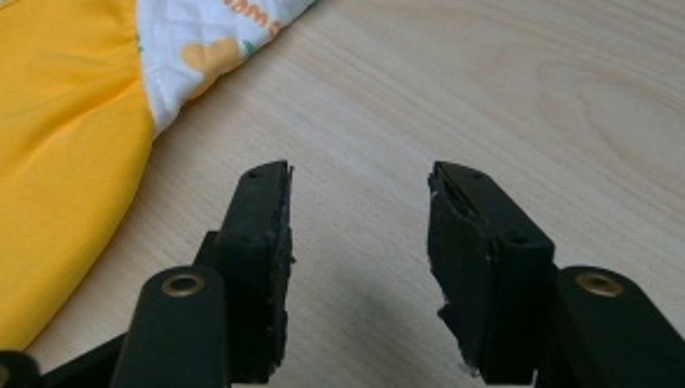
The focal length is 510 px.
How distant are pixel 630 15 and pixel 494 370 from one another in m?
0.156

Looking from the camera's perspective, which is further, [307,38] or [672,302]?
[307,38]

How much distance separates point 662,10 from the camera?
180 mm

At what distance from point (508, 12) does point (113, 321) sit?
15.8cm

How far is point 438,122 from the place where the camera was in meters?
0.155

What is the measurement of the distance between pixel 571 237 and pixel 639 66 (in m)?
0.070

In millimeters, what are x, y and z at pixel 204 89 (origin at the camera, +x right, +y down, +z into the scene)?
(-42, -32, 152)

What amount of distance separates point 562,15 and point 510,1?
18 mm

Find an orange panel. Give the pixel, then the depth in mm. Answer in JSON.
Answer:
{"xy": [10, 181], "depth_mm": 137}

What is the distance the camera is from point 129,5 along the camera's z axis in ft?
0.529

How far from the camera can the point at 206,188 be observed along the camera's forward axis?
142mm

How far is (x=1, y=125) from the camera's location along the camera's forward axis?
143mm

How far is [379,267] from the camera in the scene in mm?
133

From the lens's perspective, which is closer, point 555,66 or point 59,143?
point 59,143

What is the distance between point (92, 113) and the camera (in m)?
0.142

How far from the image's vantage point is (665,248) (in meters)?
0.138

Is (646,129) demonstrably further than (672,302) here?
Yes

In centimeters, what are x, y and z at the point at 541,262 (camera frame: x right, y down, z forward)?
(2.6, 0.9, 7.0)
